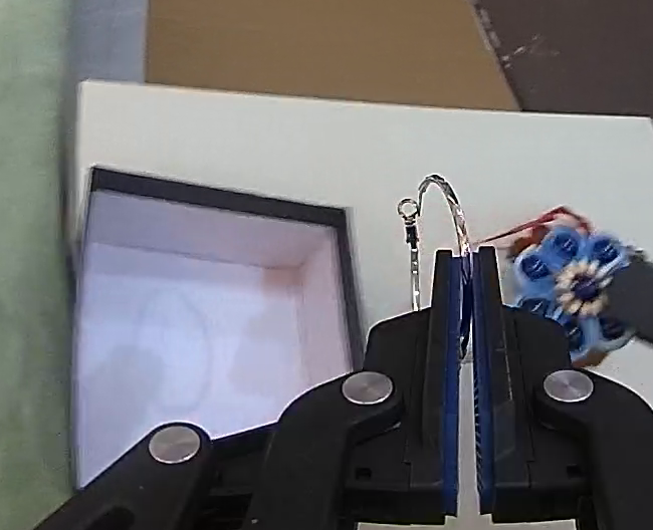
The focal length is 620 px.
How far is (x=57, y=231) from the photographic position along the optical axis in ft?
0.903

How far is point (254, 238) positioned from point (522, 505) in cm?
20.6

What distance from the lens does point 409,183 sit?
1.163 feet

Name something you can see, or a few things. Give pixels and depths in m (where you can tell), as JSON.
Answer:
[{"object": "thin silver bracelet", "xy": [434, 217]}, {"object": "blue bracelet", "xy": [575, 287]}, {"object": "white table", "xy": [258, 131], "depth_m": 0.330}]

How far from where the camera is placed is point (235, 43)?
3.165 ft

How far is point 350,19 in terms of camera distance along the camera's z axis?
3.562 feet

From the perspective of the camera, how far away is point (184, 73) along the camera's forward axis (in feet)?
2.962

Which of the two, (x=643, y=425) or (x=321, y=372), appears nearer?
(x=643, y=425)

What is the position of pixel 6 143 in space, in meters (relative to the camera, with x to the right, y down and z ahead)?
(-0.161, -0.049, 0.275)

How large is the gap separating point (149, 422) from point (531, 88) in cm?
106.2

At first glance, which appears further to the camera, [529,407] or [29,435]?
[29,435]

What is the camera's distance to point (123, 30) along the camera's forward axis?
0.888m

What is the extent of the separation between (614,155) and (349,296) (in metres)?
0.303

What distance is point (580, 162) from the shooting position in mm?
418

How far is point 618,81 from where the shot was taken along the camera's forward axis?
90.9cm

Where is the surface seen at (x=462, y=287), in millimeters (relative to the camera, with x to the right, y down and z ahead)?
(24, 4, 111)

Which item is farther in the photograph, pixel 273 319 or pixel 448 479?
pixel 273 319
